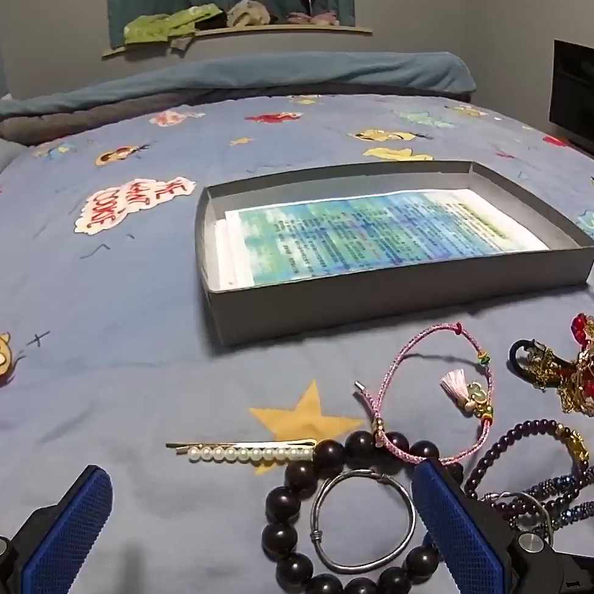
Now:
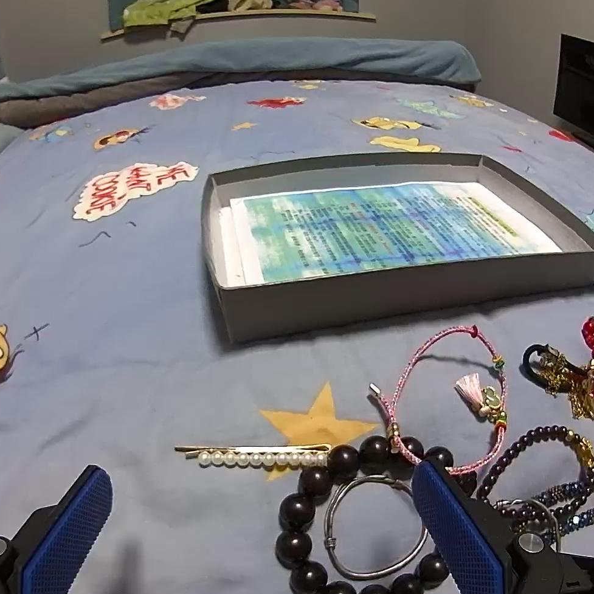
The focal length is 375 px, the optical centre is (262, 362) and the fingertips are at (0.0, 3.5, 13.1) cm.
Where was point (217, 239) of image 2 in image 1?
[211, 249]
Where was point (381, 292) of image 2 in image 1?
[368, 294]
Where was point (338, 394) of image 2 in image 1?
[325, 392]
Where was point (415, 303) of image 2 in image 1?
[403, 303]
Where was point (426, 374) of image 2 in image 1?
[411, 371]
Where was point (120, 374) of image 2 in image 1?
[117, 375]
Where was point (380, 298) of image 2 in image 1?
[368, 300]
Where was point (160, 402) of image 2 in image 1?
[155, 400]
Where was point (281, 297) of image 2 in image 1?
[270, 299]
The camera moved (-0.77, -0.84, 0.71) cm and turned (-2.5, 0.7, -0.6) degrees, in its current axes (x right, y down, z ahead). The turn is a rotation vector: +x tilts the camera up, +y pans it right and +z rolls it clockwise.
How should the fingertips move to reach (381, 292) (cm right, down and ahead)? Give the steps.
In image 1: (368, 294)
Lens distortion: too large to triangulate
Estimated depth ≈ 18.5 cm
Right of the camera ≈ 6.1 cm
Down from the camera ≈ -3.6 cm
From the fingertips = (right, down, depth) − fingertips = (6.1, -3.6, 18.5) − (0.0, 3.5, 13.1) = (6.1, -7.1, 5.4) cm
Between the fingers? no
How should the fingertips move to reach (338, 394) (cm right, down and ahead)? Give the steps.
In image 1: (325, 392)
Lens distortion: small
Corrected for the turn = (325, 392) rotated by (2.5, -0.7, 0.6) degrees = (320, 376)
Disparity in x = 320 − 338 = -18 px
Pixels from centre = 320 − 262 = 58 px
Depth = (focal length × move right − pixels from centre × move ahead) ÷ disparity = (375 × (-0.77) − 58 × 0.71) ÷ (-18) = (-288.75 − 41.18) ÷ (-18) = -329.93 ÷ (-18) = 18.3 cm
Right of the camera = (x − centre x) × depth ÷ focal length = (338 − 262) × 18.3 ÷ 375 = 3.7 cm
Down from the camera = (y − centre y) × depth ÷ focal length = (394 − 362) × 18.3 ÷ 375 = 1.6 cm
From the fingertips = (right, down, depth) − fingertips = (3.7, 1.6, 18.3) − (0.0, 3.5, 13.1) = (3.7, -1.9, 5.2) cm
Between the fingers? no
